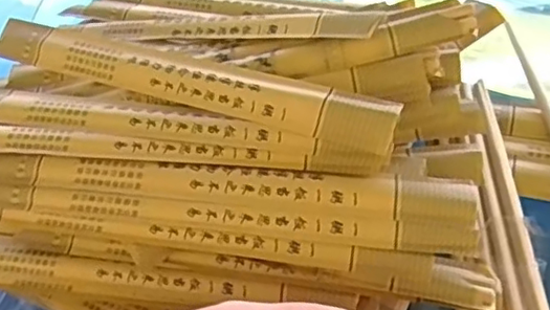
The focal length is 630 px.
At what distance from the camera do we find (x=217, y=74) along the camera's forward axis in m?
0.350

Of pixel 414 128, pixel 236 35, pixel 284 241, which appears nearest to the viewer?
pixel 284 241

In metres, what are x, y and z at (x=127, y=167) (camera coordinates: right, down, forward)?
(-0.079, 0.006, 0.335)

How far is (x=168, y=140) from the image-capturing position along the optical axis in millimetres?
338

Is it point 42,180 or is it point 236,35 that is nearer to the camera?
point 42,180

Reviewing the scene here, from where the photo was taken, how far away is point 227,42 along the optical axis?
1.272 ft

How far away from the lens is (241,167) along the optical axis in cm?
33.0

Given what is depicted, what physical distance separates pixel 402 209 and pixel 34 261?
0.207 m

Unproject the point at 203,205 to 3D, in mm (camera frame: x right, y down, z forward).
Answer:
(-36, 26, 322)

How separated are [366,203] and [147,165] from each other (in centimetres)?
11.6

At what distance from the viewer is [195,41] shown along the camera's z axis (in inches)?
15.52

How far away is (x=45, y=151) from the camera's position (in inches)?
13.42

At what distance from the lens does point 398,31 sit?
0.354 m

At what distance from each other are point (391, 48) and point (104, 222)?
0.597 ft

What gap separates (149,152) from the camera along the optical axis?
0.336 metres

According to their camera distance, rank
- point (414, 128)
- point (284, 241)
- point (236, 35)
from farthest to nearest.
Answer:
point (236, 35) → point (414, 128) → point (284, 241)

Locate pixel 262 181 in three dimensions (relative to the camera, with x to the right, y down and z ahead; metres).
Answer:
(-0.007, 0.014, 0.325)

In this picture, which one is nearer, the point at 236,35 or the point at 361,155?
the point at 361,155

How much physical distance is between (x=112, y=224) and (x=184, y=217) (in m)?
0.040

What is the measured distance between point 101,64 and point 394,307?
0.216 meters

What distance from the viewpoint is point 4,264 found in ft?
1.167
